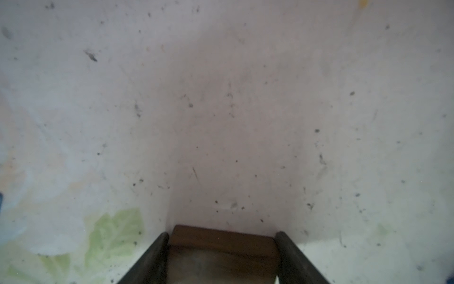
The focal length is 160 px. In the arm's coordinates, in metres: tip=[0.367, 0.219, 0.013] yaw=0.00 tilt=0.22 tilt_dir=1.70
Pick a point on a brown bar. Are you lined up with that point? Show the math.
Brown bar: at (222, 255)
Where the gripper would land: (220, 241)
Gap right in the image ≈ 0.001 m
Gap up in the image ≈ 0.004 m
Image right, in the arm's axes = (cos(yaw), sin(yaw)) = (cos(0.00), sin(0.00)) = (1.000, 0.000)
Image up, in the arm's axes = (-sin(yaw), cos(yaw)) = (0.000, 1.000)
Move = gap right × image right + gap up × image up = 0.001 × (1.000, 0.000) + 0.004 × (0.000, 1.000) = (0.001, 0.004) m
Target = tip + move = (0.367, 0.219) + (0.001, 0.004) = (0.368, 0.223) m
Distance to move = √(0.001² + 0.004²) = 0.004 m
Lined up (within 0.02 m)? 0.004 < 0.02, so yes
